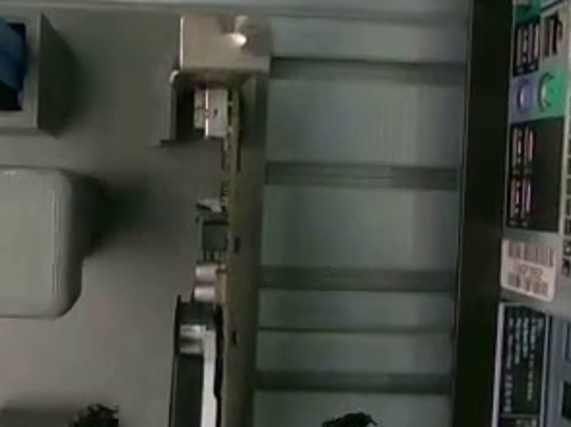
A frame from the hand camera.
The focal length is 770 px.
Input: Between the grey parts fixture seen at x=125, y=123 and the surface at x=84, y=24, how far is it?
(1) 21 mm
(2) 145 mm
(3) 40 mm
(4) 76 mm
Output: 3
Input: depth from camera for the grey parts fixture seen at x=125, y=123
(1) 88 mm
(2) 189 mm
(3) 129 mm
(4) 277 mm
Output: 4
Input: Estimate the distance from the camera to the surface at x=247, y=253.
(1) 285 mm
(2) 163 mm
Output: 1
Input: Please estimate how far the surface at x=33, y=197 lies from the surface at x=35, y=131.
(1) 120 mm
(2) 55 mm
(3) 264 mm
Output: 1
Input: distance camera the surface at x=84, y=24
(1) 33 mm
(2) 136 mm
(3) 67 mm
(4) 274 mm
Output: 4
